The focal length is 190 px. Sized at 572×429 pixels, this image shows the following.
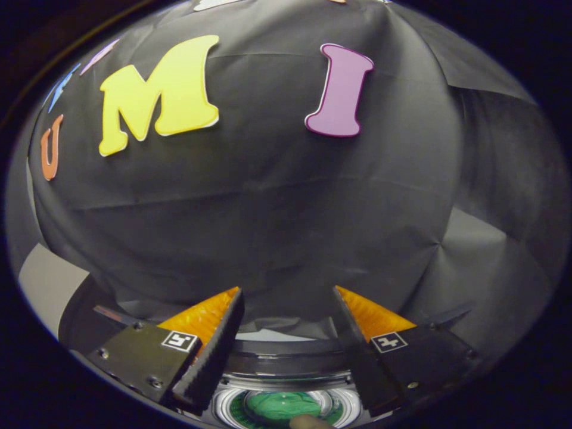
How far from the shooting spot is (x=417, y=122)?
1.083ft

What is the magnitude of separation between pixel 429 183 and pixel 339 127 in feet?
0.92

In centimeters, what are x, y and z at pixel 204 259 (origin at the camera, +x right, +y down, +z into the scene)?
(-25.7, 16.0, 54.7)

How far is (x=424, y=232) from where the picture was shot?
43.1cm

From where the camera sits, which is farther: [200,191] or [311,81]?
[200,191]

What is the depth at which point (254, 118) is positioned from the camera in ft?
1.15

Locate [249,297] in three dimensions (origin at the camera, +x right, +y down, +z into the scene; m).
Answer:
(-0.143, 0.362, 0.664)

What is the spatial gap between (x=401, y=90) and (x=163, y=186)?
0.66 meters

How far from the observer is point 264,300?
2.235 feet

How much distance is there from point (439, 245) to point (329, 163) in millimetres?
420

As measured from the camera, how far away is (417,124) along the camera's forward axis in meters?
0.33

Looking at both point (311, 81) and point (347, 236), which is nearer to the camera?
point (311, 81)

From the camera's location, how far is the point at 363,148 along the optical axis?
415 mm

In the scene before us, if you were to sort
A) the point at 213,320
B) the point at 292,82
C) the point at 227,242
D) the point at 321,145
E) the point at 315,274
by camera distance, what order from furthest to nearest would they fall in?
the point at 315,274
the point at 227,242
the point at 321,145
the point at 292,82
the point at 213,320

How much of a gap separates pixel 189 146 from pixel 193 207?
0.17 m

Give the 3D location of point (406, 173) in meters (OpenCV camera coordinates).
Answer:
(0.302, -0.121, 0.403)

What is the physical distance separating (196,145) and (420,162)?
0.53 m

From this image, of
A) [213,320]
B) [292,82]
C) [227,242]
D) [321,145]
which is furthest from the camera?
[227,242]

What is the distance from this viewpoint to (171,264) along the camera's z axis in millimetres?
544

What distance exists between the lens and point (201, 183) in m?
0.42

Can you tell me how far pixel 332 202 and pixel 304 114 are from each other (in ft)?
0.86

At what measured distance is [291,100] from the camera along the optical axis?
0.34m
